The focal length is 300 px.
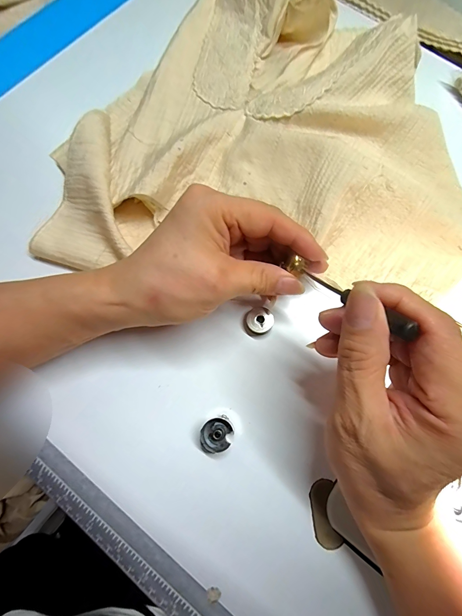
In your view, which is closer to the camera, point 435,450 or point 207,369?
point 435,450

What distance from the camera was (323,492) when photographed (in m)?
0.201

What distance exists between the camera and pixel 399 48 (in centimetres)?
24.9

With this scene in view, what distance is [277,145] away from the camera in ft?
0.804

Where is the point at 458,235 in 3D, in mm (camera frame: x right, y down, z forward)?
(185, -58, 227)

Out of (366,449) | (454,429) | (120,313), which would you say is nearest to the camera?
(454,429)

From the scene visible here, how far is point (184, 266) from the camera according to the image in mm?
175

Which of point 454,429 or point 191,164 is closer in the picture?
point 454,429

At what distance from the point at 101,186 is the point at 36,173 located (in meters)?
0.270

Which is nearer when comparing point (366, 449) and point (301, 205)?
point (366, 449)

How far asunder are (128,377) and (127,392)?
0.41 inches

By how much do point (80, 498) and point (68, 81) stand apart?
0.422 meters

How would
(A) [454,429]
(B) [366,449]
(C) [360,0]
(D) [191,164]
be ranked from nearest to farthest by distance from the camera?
(A) [454,429] < (B) [366,449] < (D) [191,164] < (C) [360,0]

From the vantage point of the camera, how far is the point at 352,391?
133 mm

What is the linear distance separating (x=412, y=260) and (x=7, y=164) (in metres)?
0.468

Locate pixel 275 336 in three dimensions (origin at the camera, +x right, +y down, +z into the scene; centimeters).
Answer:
(3.6, 2.2, 23.2)

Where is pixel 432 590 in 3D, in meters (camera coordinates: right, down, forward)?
(0.098, 0.137, 0.133)

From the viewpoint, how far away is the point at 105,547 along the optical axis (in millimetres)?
217

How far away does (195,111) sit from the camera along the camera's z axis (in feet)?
0.916

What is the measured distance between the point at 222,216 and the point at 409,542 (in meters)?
0.197

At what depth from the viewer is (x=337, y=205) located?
227 millimetres

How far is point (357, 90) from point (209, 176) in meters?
0.144

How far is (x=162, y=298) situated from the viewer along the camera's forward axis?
0.583 ft
